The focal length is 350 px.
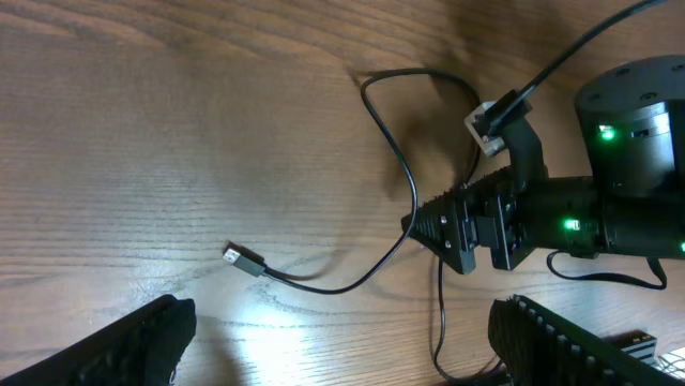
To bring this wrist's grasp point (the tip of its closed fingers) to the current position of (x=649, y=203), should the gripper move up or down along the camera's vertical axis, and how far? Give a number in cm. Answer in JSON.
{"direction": "up", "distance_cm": 2.8}

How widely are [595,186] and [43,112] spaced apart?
397mm

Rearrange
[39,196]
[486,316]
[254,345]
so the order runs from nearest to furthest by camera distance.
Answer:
[39,196] → [254,345] → [486,316]

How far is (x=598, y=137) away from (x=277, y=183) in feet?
0.804

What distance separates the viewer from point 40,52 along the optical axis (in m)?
0.245

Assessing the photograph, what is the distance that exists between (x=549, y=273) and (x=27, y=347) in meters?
0.586

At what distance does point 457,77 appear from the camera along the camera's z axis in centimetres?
37.3

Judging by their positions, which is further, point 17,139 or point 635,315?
point 635,315

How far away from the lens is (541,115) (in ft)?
1.404

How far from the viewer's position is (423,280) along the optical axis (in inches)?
16.13

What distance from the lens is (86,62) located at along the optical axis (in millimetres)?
255

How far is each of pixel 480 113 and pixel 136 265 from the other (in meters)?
0.315

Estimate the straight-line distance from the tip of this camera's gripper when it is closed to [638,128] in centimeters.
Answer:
18.4

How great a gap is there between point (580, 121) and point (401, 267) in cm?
24.3

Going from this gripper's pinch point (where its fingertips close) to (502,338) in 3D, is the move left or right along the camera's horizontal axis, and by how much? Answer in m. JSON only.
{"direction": "right", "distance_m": 0.044}

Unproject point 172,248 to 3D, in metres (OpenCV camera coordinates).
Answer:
(-0.151, 0.048, 0.303)

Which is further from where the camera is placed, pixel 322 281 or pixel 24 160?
pixel 322 281

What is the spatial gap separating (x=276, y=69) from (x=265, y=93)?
2.4 centimetres

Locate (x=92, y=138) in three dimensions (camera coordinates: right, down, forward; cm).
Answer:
(-19.5, -4.2, 26.6)

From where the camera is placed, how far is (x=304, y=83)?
0.317 metres

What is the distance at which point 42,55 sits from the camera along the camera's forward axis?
0.807 ft

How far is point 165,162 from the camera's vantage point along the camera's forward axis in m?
0.287

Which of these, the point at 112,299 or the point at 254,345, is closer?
the point at 112,299

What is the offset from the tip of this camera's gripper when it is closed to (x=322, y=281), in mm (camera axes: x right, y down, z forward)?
(-23, 57, 267)

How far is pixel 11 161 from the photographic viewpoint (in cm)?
25.1

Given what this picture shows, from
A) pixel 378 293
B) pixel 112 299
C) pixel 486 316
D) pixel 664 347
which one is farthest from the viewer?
pixel 664 347

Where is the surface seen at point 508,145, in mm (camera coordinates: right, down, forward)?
(127, -37, 268)
